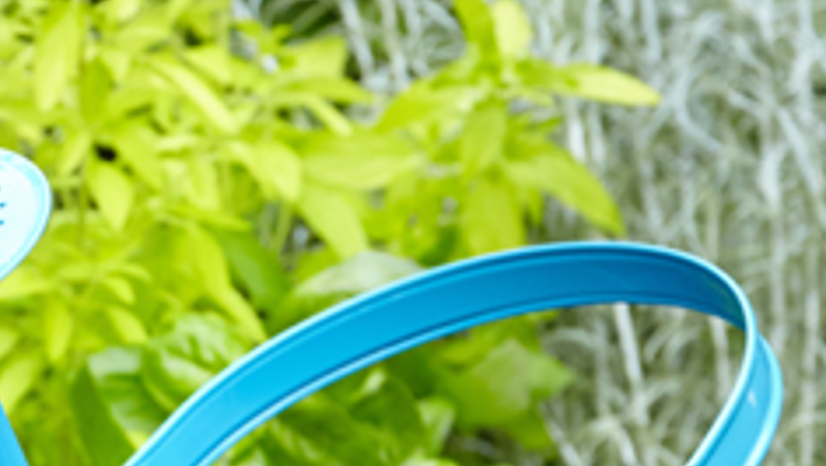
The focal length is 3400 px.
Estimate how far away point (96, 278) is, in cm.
99.8
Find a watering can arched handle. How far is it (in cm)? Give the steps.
Position in the image: (453, 313)
Opposite edges: (131, 460), (768, 348)
Size in the image = √((768 - 131)² + (460 - 348)²) = 647 px
Real size ≈ 17.9 cm
Depth = focal length × real size / size in the image = 3400 × 17.9 / 647 = 94.1 cm
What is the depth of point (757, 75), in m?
1.141
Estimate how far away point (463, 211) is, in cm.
105.0
